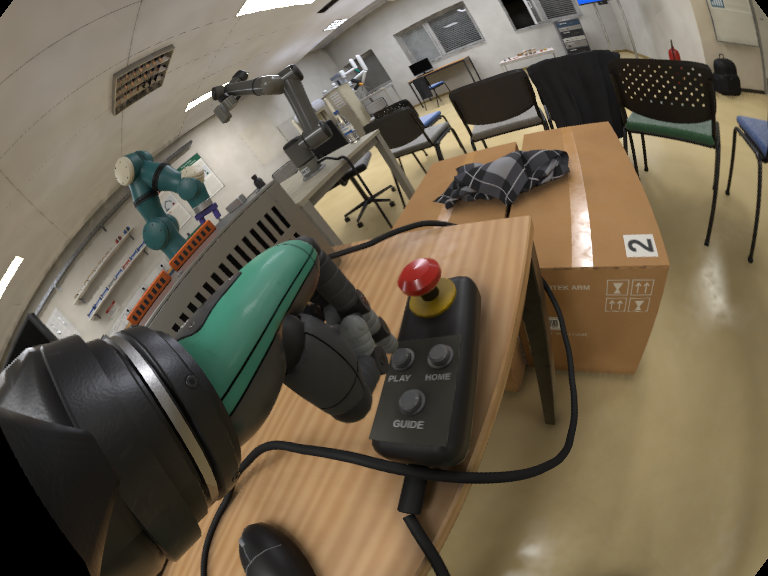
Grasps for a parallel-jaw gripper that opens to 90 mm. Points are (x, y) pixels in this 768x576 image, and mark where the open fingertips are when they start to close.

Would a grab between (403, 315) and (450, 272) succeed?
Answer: Yes

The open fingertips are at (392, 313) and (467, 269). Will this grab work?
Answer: Yes

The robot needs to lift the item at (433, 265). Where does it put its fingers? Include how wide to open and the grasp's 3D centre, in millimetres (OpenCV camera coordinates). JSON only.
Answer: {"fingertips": [[402, 315], [461, 277]], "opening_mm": 57, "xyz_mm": [39, 7, 228]}

